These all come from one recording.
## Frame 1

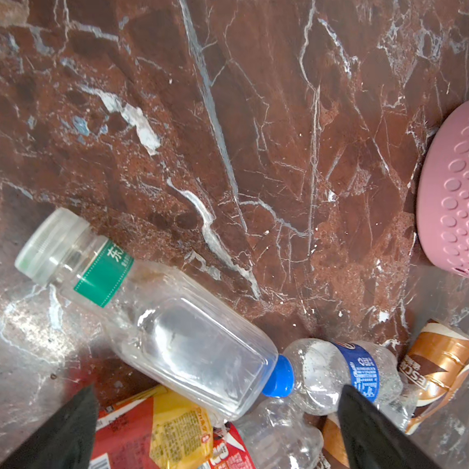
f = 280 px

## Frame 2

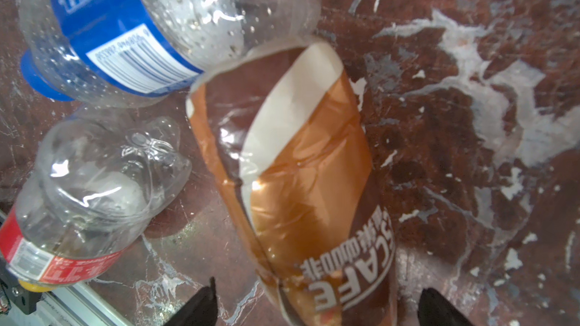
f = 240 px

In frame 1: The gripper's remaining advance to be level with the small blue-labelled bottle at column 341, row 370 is 0.104 metres.
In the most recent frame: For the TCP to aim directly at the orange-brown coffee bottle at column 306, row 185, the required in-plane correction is 0.001 metres left and 0.051 metres up.
